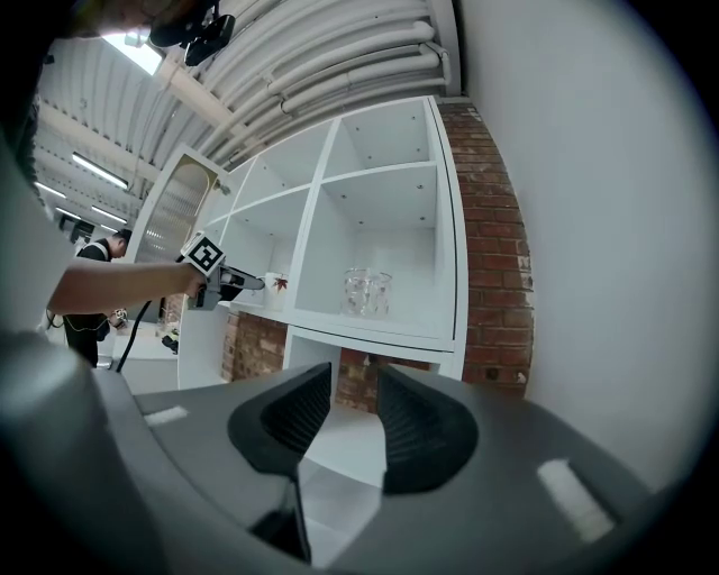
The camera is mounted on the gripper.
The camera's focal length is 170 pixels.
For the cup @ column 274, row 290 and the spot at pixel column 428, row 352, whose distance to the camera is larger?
The cup @ column 274, row 290
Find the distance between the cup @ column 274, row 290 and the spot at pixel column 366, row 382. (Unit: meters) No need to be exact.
0.42 m
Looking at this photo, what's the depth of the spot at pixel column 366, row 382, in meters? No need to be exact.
0.53 m
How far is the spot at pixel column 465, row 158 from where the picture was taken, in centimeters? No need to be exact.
57 cm
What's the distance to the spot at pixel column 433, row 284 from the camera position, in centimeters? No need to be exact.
45 cm
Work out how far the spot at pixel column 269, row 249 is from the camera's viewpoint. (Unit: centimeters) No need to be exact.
71 cm
